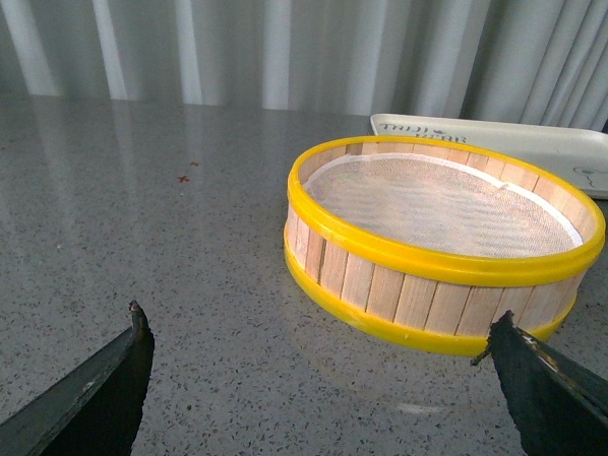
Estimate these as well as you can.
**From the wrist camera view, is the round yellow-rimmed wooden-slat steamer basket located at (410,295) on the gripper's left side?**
No.

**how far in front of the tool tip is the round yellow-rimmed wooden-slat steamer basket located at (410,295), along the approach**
Approx. 0.107 metres.

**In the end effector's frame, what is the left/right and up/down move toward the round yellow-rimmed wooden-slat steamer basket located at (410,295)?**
0.063 metres right and 0.066 metres down.

